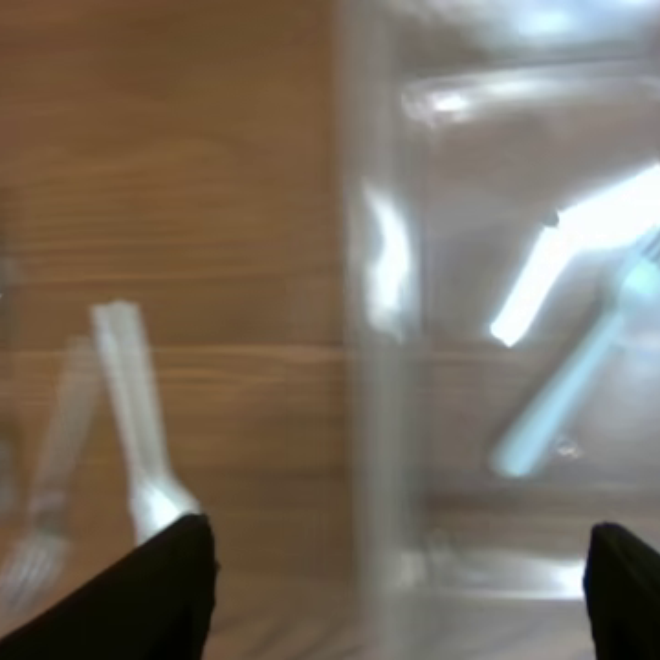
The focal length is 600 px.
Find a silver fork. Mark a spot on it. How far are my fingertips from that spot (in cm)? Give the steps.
Where the fingertips would meet: at (397, 542), depth ≈ 9.5 cm
Silver fork: at (32, 565), depth ≈ 36.3 cm
Ahead = object depth − fingertip depth = 36.3 − 9.5 = 26.8 cm
Right of the fingertips ≈ -22.8 cm
Down from the fingertips ≈ 11.0 cm
Distance = √(ahead² + right² + down²) = √(26.8² + (-22.8)² + 11.0²) = 36.9 cm
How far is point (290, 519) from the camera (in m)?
0.344
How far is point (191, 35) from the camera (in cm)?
35.0
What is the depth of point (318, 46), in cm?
34.1
